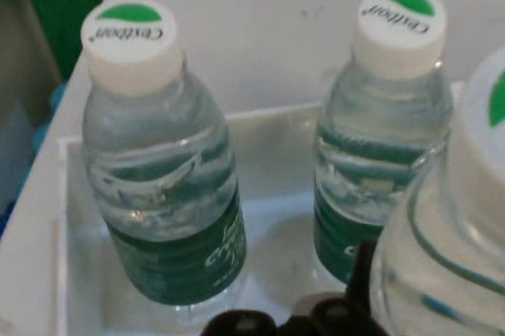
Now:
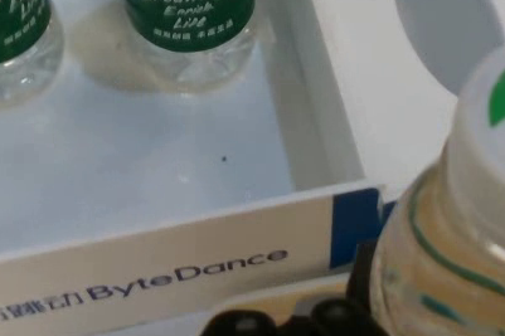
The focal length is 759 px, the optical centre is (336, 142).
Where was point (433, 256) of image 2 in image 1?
moved
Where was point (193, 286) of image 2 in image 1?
out of view
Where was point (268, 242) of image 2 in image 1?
out of view
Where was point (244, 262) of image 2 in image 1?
out of view
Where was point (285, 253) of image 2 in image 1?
out of view
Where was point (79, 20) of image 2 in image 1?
[255, 238]
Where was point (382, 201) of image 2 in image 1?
out of view
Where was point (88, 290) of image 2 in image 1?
out of view
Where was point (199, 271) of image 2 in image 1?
out of view
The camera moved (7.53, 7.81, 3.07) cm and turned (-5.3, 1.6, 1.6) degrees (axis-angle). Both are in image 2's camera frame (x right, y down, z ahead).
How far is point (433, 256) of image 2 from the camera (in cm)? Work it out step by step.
Match in image 1: it moved, so can't triangulate
Estimated depth ≈ 13.8 cm
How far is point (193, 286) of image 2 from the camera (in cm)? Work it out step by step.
Match in image 1: out of view, so can't triangulate
Estimated depth ≈ 29.1 cm
